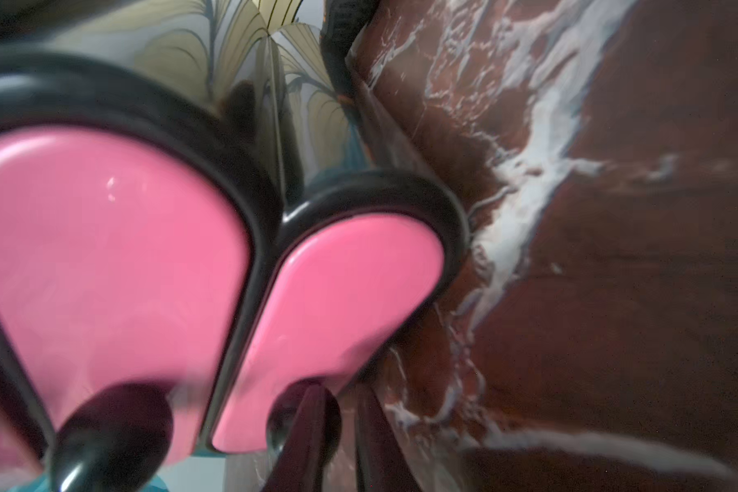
Please tell me the depth of the round black knob at (108, 453) as seen from the camera. [cm] Answer in JSON. -> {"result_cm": 7}
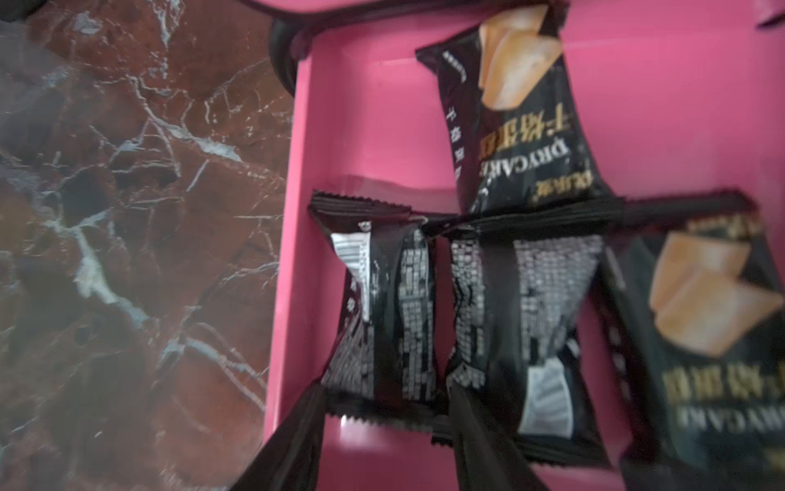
Please tell me the depth of the black cookie packet at (521, 156) as seen from the camera. [cm] Answer in JSON. -> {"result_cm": 9}
